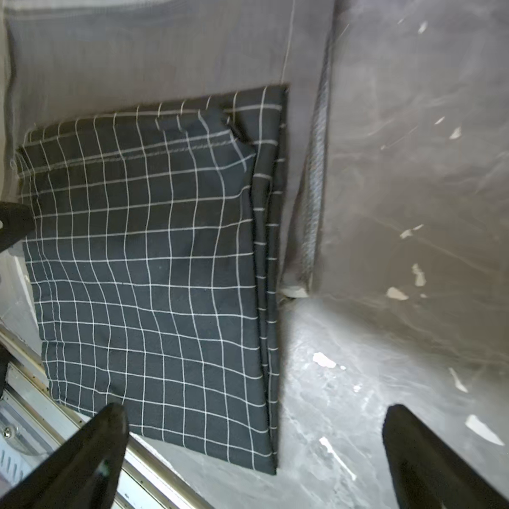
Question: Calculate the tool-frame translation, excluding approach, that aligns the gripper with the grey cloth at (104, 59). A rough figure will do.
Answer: Move the gripper 0.10 metres left and 0.11 metres up.

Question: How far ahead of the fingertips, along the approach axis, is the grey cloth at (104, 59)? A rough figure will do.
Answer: That'd be 0.17 metres.

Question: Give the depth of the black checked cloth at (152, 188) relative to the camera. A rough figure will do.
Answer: It's 0.18 metres away.

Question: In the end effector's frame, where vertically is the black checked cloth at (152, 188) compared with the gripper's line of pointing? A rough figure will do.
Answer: Target offset 0.04 metres up.

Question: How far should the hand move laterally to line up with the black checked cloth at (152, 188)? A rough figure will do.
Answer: From here, 0.06 metres left.

